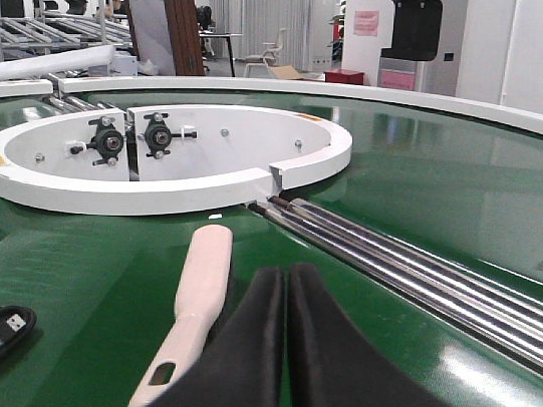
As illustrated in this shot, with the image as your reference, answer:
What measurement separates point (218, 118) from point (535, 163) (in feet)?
2.229

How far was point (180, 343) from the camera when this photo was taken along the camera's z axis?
0.957 ft

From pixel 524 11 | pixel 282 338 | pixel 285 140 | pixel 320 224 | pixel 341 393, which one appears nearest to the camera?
pixel 341 393

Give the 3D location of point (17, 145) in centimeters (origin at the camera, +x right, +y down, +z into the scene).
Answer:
(-43.3, -10.0, 85.8)

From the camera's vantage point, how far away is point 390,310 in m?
0.457

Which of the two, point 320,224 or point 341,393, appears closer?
point 341,393

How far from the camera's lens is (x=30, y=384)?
36.8cm

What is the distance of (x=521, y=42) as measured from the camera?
3250mm

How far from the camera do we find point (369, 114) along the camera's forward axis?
1.339 meters

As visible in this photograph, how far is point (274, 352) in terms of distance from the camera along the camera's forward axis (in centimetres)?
8.4

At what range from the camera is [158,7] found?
205.1 centimetres

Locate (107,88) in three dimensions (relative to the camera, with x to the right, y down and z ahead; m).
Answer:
(-0.520, -0.367, 1.577)

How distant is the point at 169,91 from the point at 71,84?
30.1 centimetres

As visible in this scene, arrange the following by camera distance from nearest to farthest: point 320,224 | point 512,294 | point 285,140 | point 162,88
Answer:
point 512,294 < point 320,224 < point 285,140 < point 162,88

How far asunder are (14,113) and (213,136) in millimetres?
495

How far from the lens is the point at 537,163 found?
90.9cm

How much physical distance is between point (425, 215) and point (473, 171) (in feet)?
0.804

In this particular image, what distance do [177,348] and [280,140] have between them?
866 millimetres

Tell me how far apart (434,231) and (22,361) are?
46.7 centimetres

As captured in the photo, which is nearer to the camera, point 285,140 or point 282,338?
point 282,338

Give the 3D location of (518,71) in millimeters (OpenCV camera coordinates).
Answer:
(1678, -899, 3314)

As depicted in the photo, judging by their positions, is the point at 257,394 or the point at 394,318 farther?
the point at 394,318

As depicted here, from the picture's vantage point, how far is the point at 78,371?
380 millimetres
